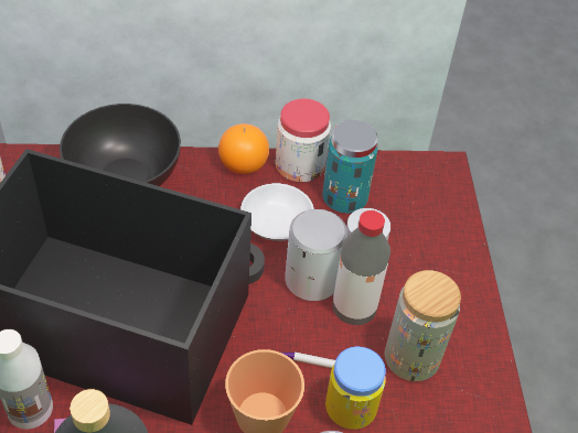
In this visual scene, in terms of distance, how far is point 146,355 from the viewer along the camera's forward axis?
92.7 cm

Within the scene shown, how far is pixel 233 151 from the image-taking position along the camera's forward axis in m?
1.238

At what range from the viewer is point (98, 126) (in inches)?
50.27

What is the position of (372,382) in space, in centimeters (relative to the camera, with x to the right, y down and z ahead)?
(9.3, 18.6, 96.3)

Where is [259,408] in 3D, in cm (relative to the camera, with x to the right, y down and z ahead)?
(-3.5, 23.1, 103.4)

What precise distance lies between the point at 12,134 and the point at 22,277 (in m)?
0.532

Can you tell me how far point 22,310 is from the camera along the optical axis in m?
0.941

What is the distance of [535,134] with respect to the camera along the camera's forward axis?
91.50 inches

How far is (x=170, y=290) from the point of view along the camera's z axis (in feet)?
3.734

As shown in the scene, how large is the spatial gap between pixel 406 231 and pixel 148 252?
0.370 meters

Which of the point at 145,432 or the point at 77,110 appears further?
the point at 77,110

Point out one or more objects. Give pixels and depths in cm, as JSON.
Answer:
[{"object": "can", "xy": [314, 253], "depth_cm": 106.2}]

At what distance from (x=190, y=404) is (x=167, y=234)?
0.743 ft

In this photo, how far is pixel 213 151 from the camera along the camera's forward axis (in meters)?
1.314

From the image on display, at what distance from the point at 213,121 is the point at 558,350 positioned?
3.004ft

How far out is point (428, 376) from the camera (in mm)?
1067
